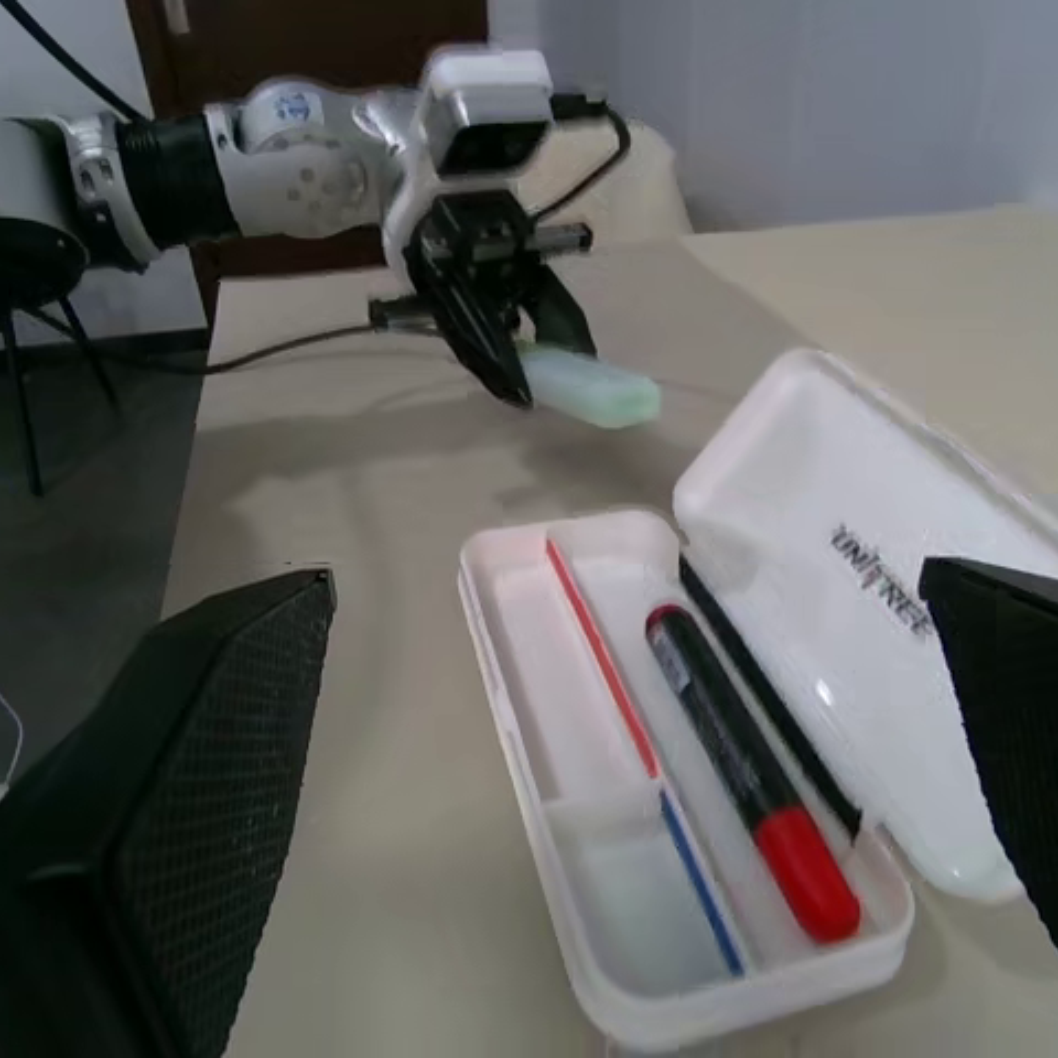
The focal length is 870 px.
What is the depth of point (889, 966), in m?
0.223
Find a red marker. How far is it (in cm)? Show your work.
Position in the image: (801, 860)
Endpoints: (726, 787), (776, 759)
Apparent span = sqrt((776 - 726)^2 + (787 - 759)^2) = 57 px
True span: about 1.7 cm
Distance from the camera = focal length * true span / apparent span = 870 * 1.7 / 57 = 25.9 cm
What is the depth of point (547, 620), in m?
0.343
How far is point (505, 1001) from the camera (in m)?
0.224
